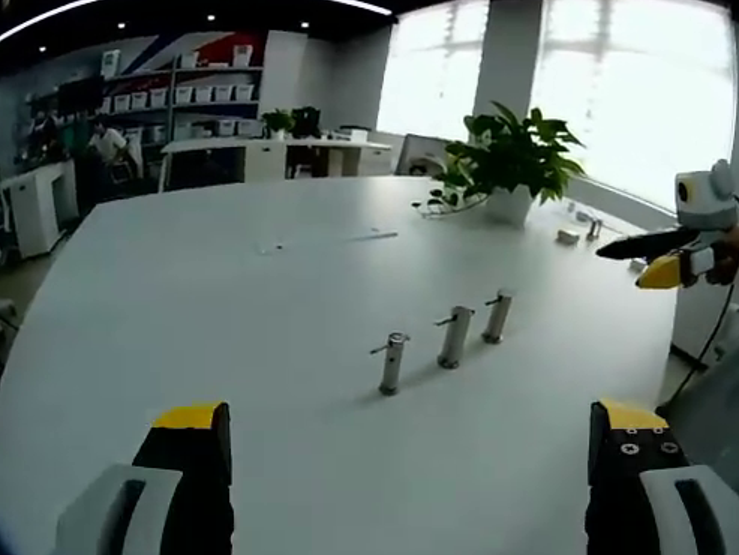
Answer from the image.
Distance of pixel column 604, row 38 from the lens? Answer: The distance between the lens and pixel column 604, row 38 is 143 centimeters.
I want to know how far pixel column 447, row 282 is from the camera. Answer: Measured from the camera, pixel column 447, row 282 is 50 centimeters away.
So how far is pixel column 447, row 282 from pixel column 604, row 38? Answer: A string stretched from pixel column 447, row 282 to pixel column 604, row 38 would measure 271 centimeters.
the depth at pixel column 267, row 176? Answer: From where the picture was taken, pixel column 267, row 176 is about 279 centimeters away.
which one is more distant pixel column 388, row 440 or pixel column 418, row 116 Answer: Depth comparison of pixel column 388, row 440 and pixel column 418, row 116: the farther is pixel column 418, row 116.
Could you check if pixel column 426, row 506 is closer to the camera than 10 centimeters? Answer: No
